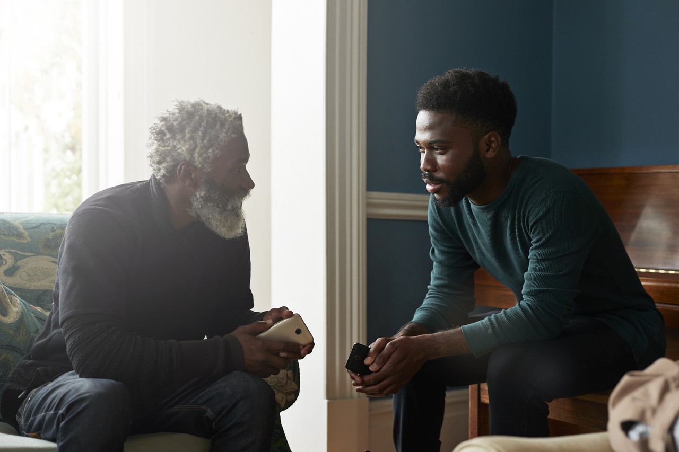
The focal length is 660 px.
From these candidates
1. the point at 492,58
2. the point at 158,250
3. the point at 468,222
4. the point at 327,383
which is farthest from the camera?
the point at 492,58

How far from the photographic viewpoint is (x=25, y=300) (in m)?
1.76

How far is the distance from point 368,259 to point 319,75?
0.69 meters

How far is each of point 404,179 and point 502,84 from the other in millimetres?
762

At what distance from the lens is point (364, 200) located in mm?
2404

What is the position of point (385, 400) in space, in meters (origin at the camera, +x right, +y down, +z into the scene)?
(0.17, 0.66, 2.49)

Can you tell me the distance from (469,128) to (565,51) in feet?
4.60

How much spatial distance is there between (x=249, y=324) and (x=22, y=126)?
1.69 metres

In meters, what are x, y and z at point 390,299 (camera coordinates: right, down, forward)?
(0.19, 0.28, 2.52)

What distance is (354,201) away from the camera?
2379 mm

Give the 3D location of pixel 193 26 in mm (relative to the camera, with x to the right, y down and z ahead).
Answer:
(-649, -889, 2955)

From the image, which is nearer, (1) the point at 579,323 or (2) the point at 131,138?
(1) the point at 579,323

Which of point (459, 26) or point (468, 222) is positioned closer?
point (468, 222)

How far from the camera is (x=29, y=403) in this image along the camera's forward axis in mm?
1409

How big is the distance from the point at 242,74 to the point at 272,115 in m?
0.56

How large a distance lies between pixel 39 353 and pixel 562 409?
1.36m

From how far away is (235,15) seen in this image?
308cm

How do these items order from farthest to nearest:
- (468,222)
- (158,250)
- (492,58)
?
(492,58) → (468,222) → (158,250)

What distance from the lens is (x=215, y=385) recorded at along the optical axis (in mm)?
1485

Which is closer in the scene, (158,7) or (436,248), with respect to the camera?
(436,248)

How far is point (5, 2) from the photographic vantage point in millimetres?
2664

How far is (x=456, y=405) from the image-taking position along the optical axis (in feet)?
8.64

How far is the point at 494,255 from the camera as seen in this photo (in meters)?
1.85
